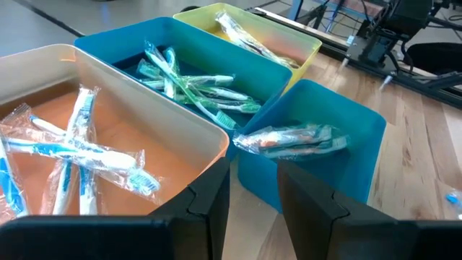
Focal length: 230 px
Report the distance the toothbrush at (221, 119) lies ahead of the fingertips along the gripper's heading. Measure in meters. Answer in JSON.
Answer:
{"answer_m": 0.21}
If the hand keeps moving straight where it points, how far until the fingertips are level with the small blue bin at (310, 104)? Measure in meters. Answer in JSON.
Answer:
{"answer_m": 0.25}
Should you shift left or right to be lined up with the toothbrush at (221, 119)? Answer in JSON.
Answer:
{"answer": "left"}
